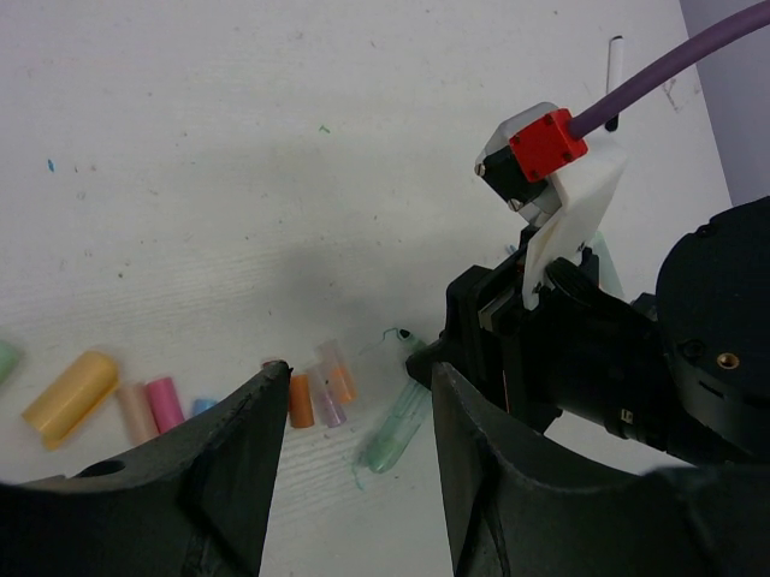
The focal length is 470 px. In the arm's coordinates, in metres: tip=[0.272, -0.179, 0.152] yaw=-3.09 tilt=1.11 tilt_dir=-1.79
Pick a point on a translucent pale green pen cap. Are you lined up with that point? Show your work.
Translucent pale green pen cap: at (9, 355)
Going straight down, the gripper lands at: (256, 376)
Offset right in the image ≈ -0.114 m
Offset up in the image ≈ 0.008 m
Image right, in the arm's axes = (cos(yaw), sin(yaw)) = (cos(-3.09), sin(-3.09)) = (-0.999, -0.052)
Image up, in the arm's axes = (-sin(yaw), cos(yaw)) = (0.052, -0.999)
Move = offset right · image right + offset up · image up = -0.114 · (-0.999, -0.052) + 0.008 · (0.052, -0.999) = (0.114, -0.002) m
Goal = tip + move = (0.272, -0.179) + (0.114, -0.002) = (0.386, -0.181) m
Distance to move = √(0.114² + (-0.002)²) = 0.114 m
Lined up (within 0.02 m)? 0.114 ≥ 0.02, so no
